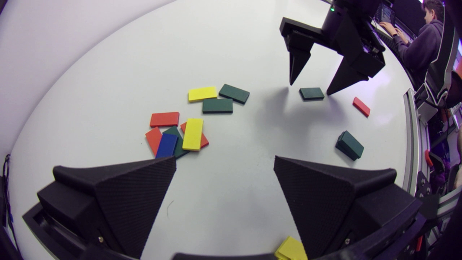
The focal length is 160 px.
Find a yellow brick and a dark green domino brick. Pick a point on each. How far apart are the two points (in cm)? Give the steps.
Yellow brick: at (203, 93), depth: about 23.9 cm
Dark green domino brick: at (230, 92), depth: about 24.0 cm
Offset across the image: about 4.0 cm
Depth offset = 24.0 - 23.9 = 0.1 cm
Straight-line distance = sqrt(offset across the image^2 + depth offset^2) = sqrt(4.0^2 + 0.1^2) = 4.0 cm
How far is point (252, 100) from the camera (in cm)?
23.8
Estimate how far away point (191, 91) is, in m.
0.24
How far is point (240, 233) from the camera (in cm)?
14.5
